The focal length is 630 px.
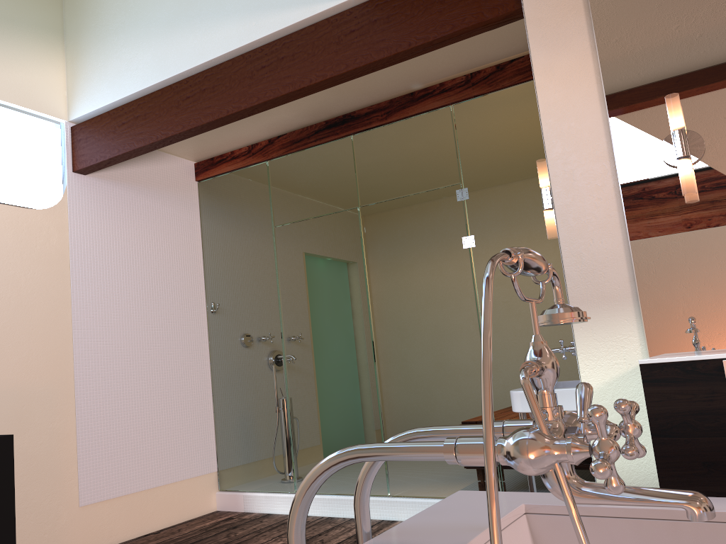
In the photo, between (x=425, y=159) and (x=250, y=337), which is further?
(x=250, y=337)

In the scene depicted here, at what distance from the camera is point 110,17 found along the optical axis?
3.71 meters

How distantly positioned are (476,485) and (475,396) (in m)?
0.49

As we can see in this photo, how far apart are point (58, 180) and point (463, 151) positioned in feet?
7.88

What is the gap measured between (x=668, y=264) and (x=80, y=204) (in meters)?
3.24

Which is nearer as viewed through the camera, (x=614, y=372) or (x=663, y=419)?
(x=663, y=419)

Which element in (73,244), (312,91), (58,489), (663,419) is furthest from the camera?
(73,244)

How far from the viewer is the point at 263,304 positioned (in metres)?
4.27

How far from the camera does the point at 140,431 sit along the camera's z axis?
3902mm

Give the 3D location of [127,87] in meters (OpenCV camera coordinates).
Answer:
(-1.33, -1.19, 3.56)

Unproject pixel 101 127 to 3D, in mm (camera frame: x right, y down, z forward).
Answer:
(-1532, -991, 3674)

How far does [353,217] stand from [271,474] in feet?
5.82

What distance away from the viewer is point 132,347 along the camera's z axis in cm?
393

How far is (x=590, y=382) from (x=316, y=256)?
2.26 meters

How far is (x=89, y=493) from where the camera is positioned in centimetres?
356

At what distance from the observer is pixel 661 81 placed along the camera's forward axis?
2112mm

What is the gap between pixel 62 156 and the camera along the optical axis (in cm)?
376

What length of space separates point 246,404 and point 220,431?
31cm

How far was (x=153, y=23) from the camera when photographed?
11.5ft

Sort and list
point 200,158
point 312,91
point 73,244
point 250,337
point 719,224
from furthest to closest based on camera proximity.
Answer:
point 200,158 → point 250,337 → point 73,244 → point 312,91 → point 719,224

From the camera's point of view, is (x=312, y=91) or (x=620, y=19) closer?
(x=620, y=19)

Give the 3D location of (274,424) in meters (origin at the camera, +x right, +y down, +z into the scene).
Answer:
(-0.59, 0.85, 4.17)

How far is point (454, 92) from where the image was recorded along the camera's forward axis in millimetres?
3657
